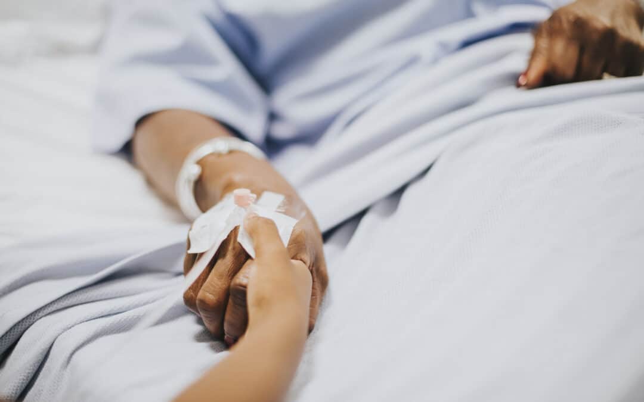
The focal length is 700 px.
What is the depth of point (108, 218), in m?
0.581
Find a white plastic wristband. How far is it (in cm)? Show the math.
Position in the image: (195, 169)
Opposite edges: (176, 199), (237, 138)
Size in the image = sqrt((237 - 176)**2 + (199 - 138)**2) = 86 px
Actual size ~ 6.9 cm
Depth = focal length * actual size / size in the image = 700 * 6.9 / 86 = 56.2 cm
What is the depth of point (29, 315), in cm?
45.7
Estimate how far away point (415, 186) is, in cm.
52.4
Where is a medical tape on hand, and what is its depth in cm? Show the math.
Position in the image: (225, 225)
Opposite edges: (188, 251), (284, 198)
Size in the image = sqrt((284 - 188)**2 + (251 - 198)**2) = 110 px
Actual size ~ 7.0 cm
Depth = focal length * actual size / size in the image = 700 * 7.0 / 110 = 44.5 cm
